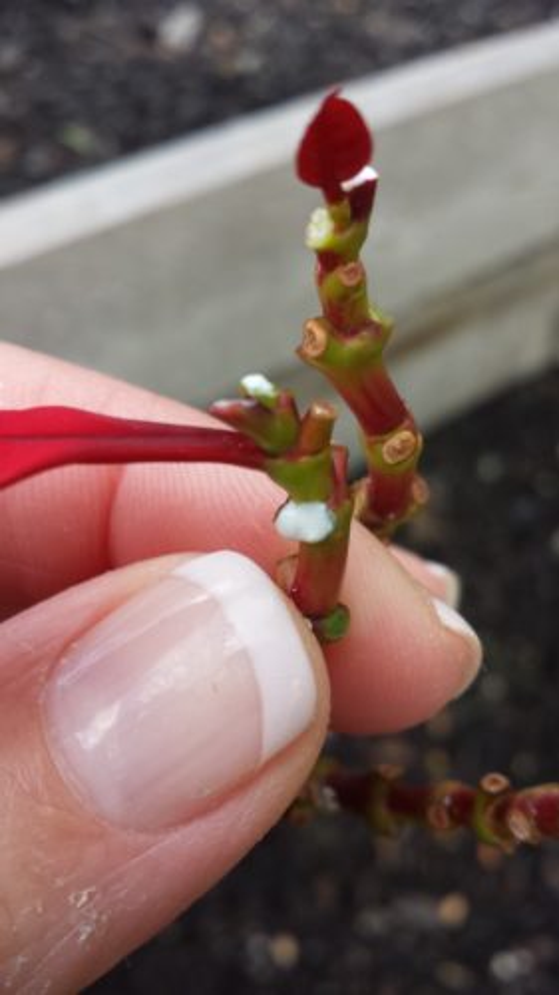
1. In the actual world, the plant stem @ 363,367 is how far from the red bract @ 333,148?
A: 5.0 cm B: 1.6 cm C: 2.8 cm
B: 1.6 cm
2. Teleop here, how wide is the plant stem @ 363,367 so I can set the jaws?
0.4 cm
3. Estimate depth: the red bract @ 333,148.
A: 4.0 cm B: 12.8 cm C: 2.2 cm D: 7.1 cm
B: 12.8 cm
4. Estimate the distance between the camera and the plant stem @ 363,367.
A: 13.7 cm B: 28.2 cm
A: 13.7 cm
